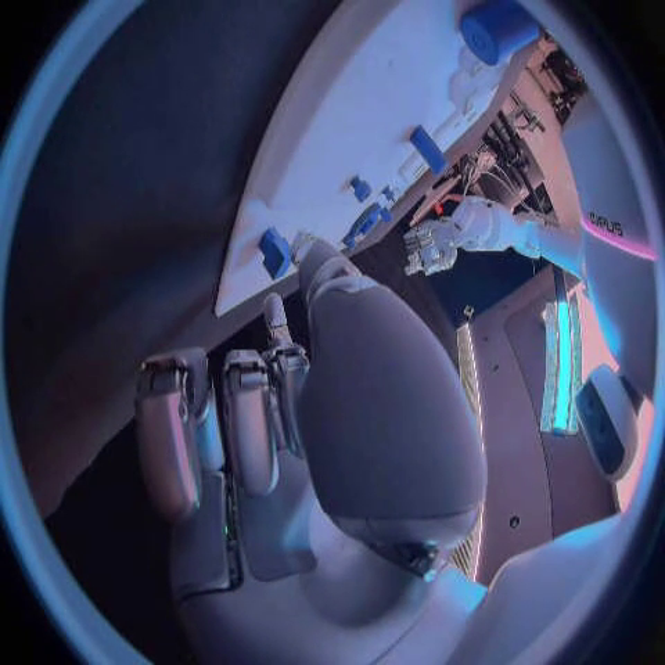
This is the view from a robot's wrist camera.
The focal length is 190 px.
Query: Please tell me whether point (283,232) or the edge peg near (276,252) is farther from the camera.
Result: The more distant is point (283,232).
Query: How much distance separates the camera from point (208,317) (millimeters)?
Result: Depth: 161 millimeters.
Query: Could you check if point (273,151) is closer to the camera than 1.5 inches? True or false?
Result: False
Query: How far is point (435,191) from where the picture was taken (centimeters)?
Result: Roughly 128.6 centimeters from the viewpoint.
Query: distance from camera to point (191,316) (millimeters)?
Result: Around 133 millimeters.
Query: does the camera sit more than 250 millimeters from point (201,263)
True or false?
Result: False
